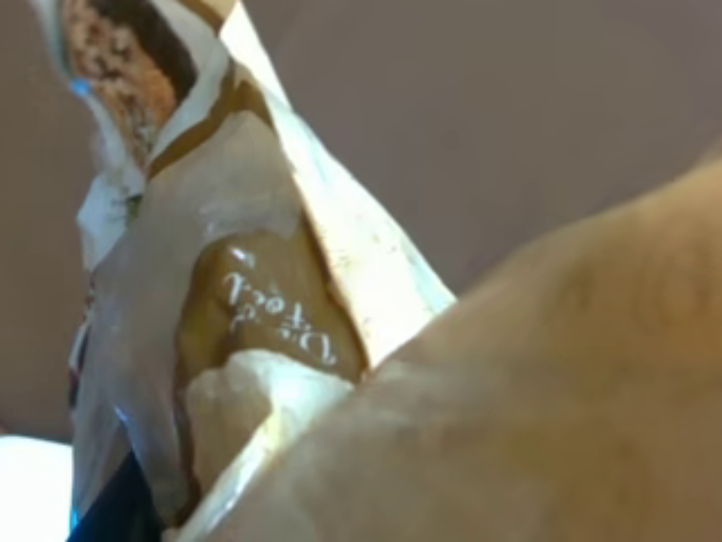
Does pixel [482, 264] appear closer to the camera than pixel [39, 306] in this picture?
[A] No
[B] Yes
Answer: [B]
Report the depth value at pixel [592, 192].
[A] 0.15 m
[B] 0.08 m
[C] 0.29 m
[D] 0.58 m
Answer: [C]
Of pixel [3, 327] and pixel [394, 208], which one is farther from the camera?
[A] pixel [3, 327]
[B] pixel [394, 208]
Answer: [A]
Looking at this photo, what's the depth of pixel [41, 217]?
[A] 0.74 m
[B] 0.37 m
[C] 0.18 m
[D] 1.49 m
Answer: [B]
Say the depth of pixel [403, 160].
[A] 0.06 m
[B] 0.31 m
[C] 0.14 m
Answer: [B]
how far away is pixel [403, 160] from pixel [3, 327]
[A] 0.27 m
[B] 0.08 m
[C] 0.14 m
Answer: [A]
